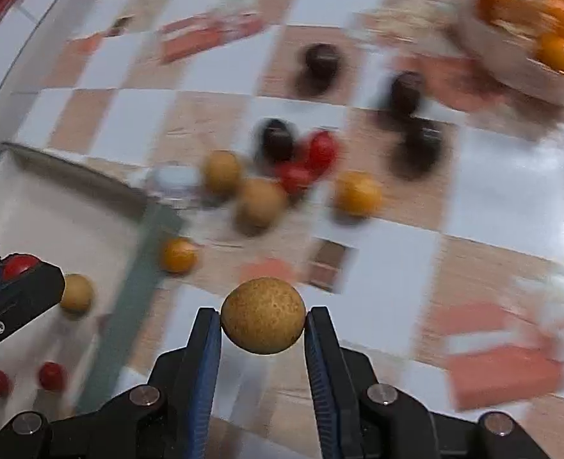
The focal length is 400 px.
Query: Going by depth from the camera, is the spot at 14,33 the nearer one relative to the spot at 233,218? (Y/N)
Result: N
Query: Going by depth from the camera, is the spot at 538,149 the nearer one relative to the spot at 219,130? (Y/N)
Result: Y
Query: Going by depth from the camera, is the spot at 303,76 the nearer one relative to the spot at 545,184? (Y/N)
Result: N
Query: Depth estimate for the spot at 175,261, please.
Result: 21.6 centimetres
